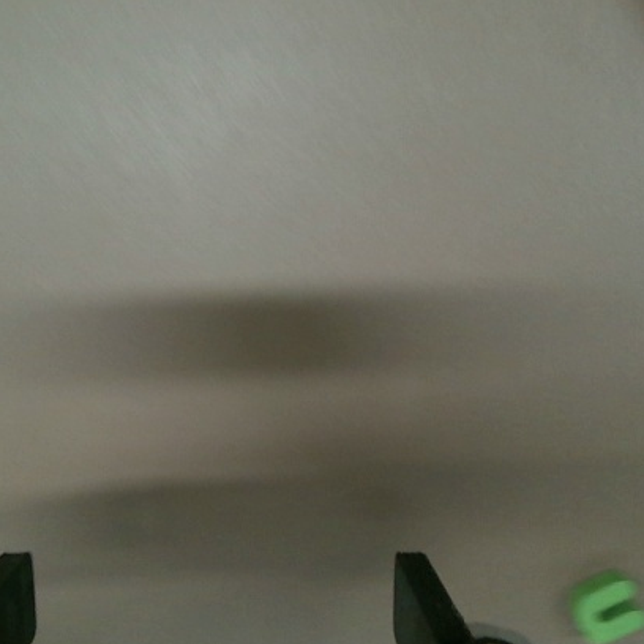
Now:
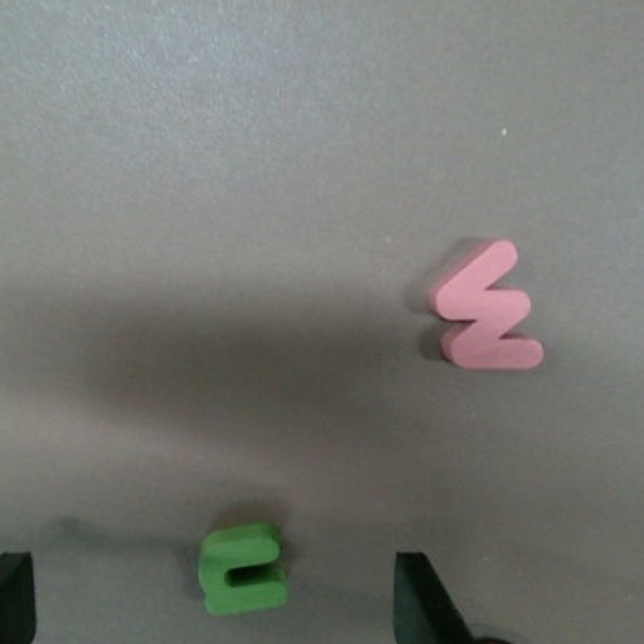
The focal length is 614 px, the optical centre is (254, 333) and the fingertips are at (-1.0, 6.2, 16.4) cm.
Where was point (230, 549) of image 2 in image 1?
[593, 597]
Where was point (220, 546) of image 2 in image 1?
[585, 596]
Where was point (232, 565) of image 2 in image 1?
[598, 608]
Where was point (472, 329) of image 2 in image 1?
out of view
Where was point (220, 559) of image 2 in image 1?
[587, 605]
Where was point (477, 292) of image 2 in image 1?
out of view
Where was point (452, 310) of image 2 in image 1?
out of view
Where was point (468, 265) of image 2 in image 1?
out of view
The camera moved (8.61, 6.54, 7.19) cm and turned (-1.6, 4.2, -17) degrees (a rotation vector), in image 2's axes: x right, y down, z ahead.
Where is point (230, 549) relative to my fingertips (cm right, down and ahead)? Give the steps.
In image 1: (593, 597)
Lens distortion: small
With the camera's turn undone = (593, 597) rotated by (1.6, -4.2, 17) degrees = (449, 646)
Shift in x = 449 - 230 = 219 px
Pixels from centre = 449 - 254 = 195 px
Depth = (focal length * move right - pixels from centre * move ahead) / shift = (614 * 8.61 - 195 * 7.19) / 219 = (5286.54 - 1402.05) / 219 = 3884.49 / 219 = 17.7 cm
Right of the camera = (x - centre x) * depth / focal length = (230 - 254) * 17.7 / 614 = -0.7 cm
Down from the camera = (y - centre y) * depth / focal length = (549 - 333) * 17.7 / 614 = 6.2 cm
Offset = (right, down, depth) - fingertips = (-0.7, 6.2, 17.7) - (-1.0, 6.2, 16.4) = (0.3, 0.0, 1.3) cm
Would closing now pinch that exact spot? maybe
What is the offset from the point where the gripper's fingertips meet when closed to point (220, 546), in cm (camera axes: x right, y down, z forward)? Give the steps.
In image 1: (585, 596)
Lens distortion: small
With the camera's turn undone = (585, 596) rotated by (1.6, -4.2, 17) degrees = (442, 643)
Shift in x = 442 - 220 = 222 px
Pixels from centre = 442 - 254 = 188 px
Depth = (focal length * move right - pixels from centre * move ahead) / shift = (614 * 8.61 - 188 * 7.19) / 222 = (5286.54 - 1351.72) / 222 = 3934.82 / 222 = 17.7 cm
Right of the camera = (x - centre x) * depth / focal length = (220 - 254) * 17.7 / 614 = -1.0 cm
Down from the camera = (y - centre y) * depth / focal length = (546 - 333) * 17.7 / 614 = 6.1 cm
Offset = (right, down, depth) - fingertips = (-1.0, 6.1, 17.7) - (-1.0, 6.2, 16.4) = (0.0, -0.1, 1.3) cm
Would closing now pinch that exact spot? maybe
